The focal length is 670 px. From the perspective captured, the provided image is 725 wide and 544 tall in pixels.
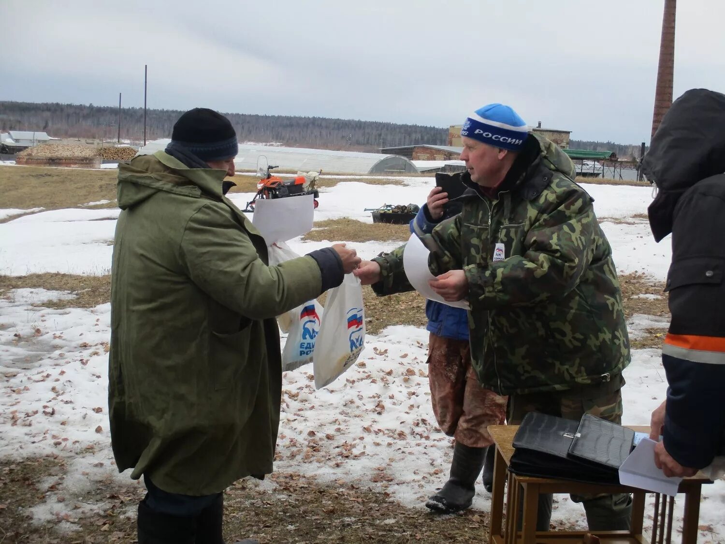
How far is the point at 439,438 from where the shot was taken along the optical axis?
4.91 meters

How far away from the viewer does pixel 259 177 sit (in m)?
27.3

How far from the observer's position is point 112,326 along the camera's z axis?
254 cm

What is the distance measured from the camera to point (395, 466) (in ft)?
14.7

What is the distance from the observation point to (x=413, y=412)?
5355 mm

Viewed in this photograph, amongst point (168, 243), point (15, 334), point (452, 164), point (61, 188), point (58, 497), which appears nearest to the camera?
point (168, 243)

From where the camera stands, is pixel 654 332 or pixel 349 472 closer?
pixel 349 472

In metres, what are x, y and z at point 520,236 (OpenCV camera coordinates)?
(0.66, -0.15, 2.79)

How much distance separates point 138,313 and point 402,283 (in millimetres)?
1442

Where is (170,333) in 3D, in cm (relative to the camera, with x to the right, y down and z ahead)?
(-67, 22, 235)

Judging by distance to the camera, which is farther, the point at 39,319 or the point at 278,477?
the point at 39,319

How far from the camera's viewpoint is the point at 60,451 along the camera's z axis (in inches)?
179

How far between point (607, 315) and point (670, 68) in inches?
1311

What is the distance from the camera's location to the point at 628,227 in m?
16.3

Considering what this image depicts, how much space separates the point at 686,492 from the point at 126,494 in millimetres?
3062

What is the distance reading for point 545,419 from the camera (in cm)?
264

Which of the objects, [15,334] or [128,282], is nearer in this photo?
[128,282]

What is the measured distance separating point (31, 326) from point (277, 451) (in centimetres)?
460

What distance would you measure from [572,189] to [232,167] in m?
1.38

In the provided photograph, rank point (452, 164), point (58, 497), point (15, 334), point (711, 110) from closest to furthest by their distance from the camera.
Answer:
point (711, 110)
point (58, 497)
point (15, 334)
point (452, 164)

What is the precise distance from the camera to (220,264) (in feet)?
7.39

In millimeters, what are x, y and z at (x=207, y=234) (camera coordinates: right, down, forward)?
(-523, -127, 2273)

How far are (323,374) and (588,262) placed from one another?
1.38 metres
